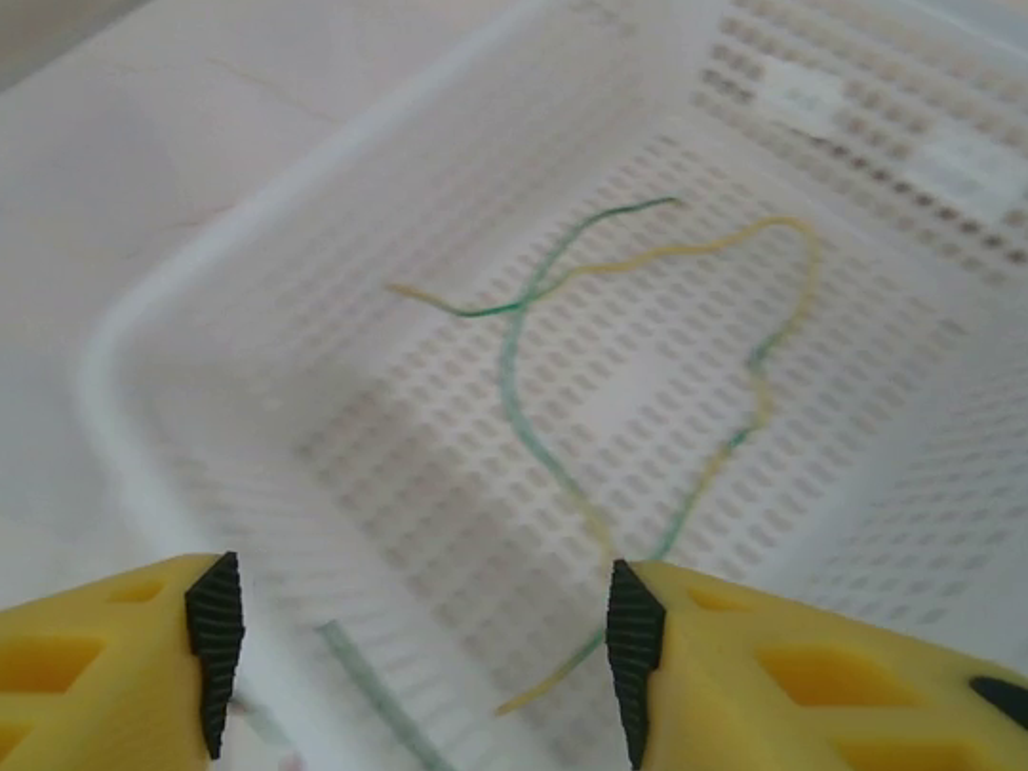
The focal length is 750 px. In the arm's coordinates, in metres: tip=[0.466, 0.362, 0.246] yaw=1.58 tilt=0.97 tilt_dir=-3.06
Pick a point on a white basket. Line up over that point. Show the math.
White basket: at (297, 417)
Going straight down, the gripper lands at: (474, 685)
Error right in the picture ≈ -0.079 m
Error up in the picture ≈ 0.112 m
Picture right, in the arm's axes = (cos(yaw), sin(yaw)) = (cos(1.58), sin(1.58)) = (-0.009, 1.000)
Picture up, in the arm's axes = (-sin(yaw), cos(yaw)) = (-1.000, -0.009)
Move = error right · picture right + error up · picture up = -0.079 · (-0.009, 1.000) + 0.112 · (-1.000, -0.009) = (-0.111, -0.080) m
Goal = tip + move = (0.466, 0.362) + (-0.111, -0.080) = (0.355, 0.282) m
Distance to move = √((-0.111)² + (-0.080)²) = 0.137 m
Already lined up (within 0.02 m)? 0.137 ≥ 0.02, so no
